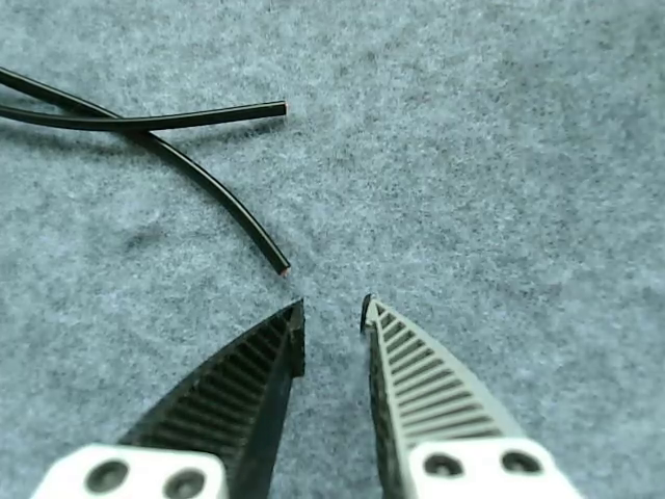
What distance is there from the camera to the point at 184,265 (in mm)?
138

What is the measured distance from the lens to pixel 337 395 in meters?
0.134

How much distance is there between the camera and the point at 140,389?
0.445 feet

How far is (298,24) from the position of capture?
0.466 ft

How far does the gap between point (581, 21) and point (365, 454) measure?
0.142m

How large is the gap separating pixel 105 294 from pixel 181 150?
48 mm

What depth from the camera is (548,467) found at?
7.2cm

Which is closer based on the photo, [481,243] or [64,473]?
[64,473]

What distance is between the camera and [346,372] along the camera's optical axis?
135 millimetres

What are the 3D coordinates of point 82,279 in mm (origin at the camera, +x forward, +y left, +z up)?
(138, 73, -8)

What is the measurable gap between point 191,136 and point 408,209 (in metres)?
0.068

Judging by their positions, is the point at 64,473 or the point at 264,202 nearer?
the point at 64,473

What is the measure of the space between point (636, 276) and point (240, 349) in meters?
0.113

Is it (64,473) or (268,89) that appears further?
(268,89)

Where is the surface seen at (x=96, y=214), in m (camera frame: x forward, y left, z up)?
(0.139, 0.070, 0.011)

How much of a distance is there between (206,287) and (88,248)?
37 millimetres

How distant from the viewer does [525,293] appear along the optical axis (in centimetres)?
13.6

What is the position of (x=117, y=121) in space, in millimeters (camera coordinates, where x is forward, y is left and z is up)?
(136, 62, 37)

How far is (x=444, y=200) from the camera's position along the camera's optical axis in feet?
0.453

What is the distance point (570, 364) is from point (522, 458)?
2.77 inches

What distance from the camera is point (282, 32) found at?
0.142 meters
